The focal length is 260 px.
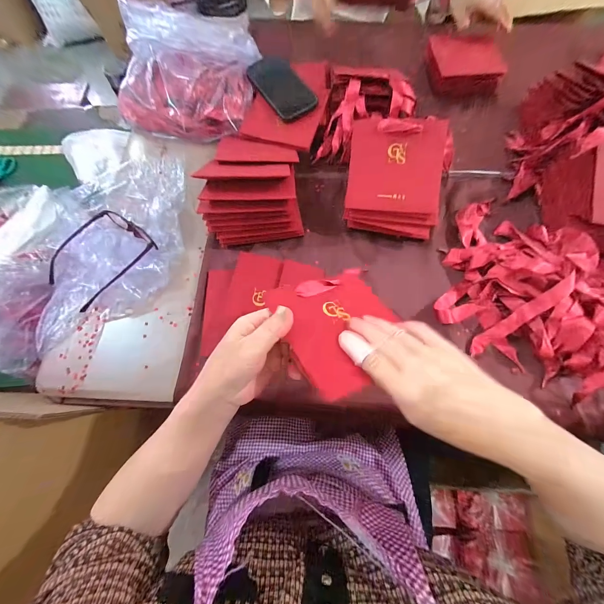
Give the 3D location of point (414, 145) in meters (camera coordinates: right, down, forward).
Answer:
(0.172, -0.239, 0.393)

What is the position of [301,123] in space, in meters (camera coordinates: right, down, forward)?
(-0.001, -0.339, 0.489)

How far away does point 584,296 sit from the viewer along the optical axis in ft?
1.14

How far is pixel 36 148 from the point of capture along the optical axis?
2.817ft

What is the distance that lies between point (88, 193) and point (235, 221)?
264 mm

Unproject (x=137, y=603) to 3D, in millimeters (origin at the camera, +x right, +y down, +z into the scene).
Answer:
(-122, 224, 191)

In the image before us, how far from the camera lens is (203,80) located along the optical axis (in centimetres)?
46.9

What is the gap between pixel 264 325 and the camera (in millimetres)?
248

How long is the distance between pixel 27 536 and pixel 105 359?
8.67 inches

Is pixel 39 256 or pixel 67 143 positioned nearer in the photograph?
pixel 39 256

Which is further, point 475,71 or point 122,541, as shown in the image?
point 475,71

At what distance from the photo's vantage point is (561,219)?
41.9 centimetres

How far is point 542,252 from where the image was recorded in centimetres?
38.8

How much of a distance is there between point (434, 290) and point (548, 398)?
20.9 centimetres

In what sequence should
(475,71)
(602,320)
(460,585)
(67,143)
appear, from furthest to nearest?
1. (67,143)
2. (475,71)
3. (602,320)
4. (460,585)

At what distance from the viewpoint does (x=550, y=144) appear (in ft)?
1.50

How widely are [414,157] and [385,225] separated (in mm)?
105

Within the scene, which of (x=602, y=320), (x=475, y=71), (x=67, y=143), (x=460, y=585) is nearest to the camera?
(x=460, y=585)

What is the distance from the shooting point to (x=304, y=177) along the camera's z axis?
0.50 metres

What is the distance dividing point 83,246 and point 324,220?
374mm

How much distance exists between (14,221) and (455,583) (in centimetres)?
109.0

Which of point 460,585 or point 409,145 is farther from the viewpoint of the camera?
point 409,145

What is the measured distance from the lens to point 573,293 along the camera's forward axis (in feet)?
1.17
